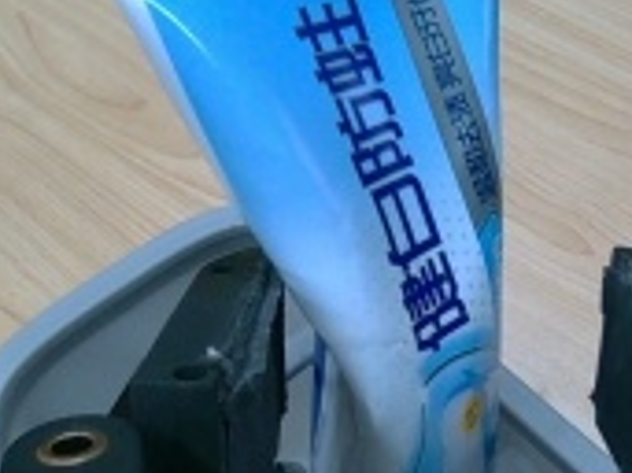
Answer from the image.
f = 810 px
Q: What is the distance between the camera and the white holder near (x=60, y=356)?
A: 146 millimetres
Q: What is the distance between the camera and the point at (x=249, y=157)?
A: 86 millimetres
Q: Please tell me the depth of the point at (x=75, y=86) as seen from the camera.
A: 362 millimetres
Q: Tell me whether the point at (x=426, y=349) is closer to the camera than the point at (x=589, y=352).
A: yes
